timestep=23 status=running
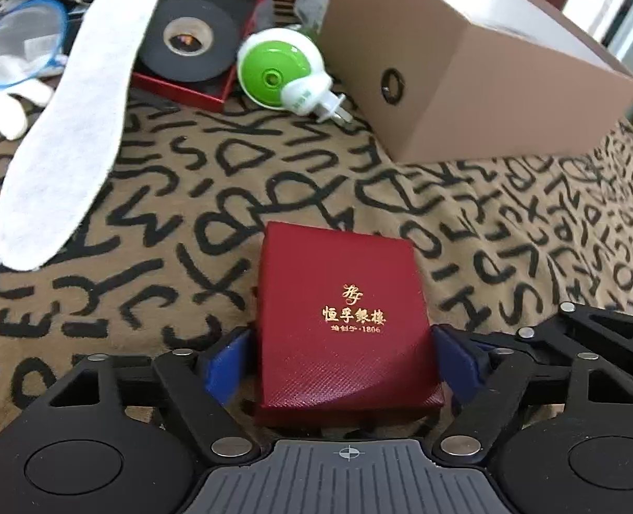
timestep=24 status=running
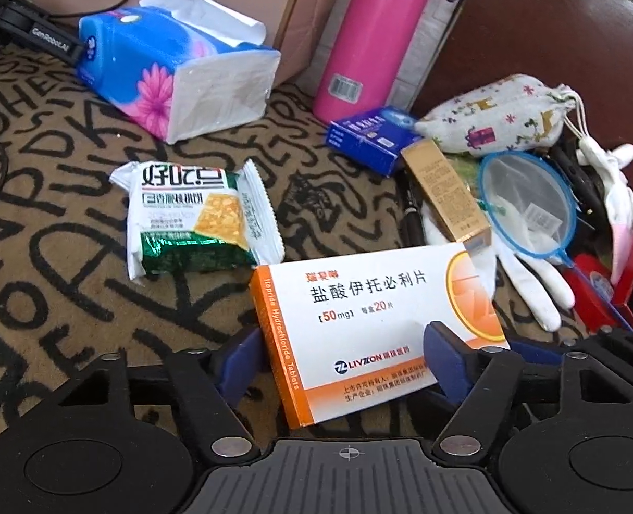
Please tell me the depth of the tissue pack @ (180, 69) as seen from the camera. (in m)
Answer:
About 0.194 m.
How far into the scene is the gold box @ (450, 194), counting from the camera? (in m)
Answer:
About 0.230 m.
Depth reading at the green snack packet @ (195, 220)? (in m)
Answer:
About 0.167 m.
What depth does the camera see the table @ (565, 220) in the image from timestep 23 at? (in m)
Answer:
About 0.280 m.
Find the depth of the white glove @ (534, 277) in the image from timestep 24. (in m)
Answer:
About 0.244 m.
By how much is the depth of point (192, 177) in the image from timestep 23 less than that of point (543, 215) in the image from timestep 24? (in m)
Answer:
0.068 m.
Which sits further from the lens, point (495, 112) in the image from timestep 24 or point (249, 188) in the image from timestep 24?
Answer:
Point (495, 112) in the image from timestep 24.
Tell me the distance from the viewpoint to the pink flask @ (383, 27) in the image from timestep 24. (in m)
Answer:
About 0.281 m.
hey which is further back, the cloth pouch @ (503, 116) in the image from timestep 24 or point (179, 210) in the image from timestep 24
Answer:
The cloth pouch @ (503, 116) in the image from timestep 24.
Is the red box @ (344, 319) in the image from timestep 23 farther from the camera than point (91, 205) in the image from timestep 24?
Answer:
No.
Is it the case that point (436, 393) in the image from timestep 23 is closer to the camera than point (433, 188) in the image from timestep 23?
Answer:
Yes.
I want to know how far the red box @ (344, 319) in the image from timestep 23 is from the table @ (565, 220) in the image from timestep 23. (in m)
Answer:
About 0.249 m.
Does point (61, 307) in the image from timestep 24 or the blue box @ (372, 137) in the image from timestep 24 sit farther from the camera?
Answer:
The blue box @ (372, 137) in the image from timestep 24.
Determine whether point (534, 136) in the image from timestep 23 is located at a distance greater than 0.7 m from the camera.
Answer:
No.
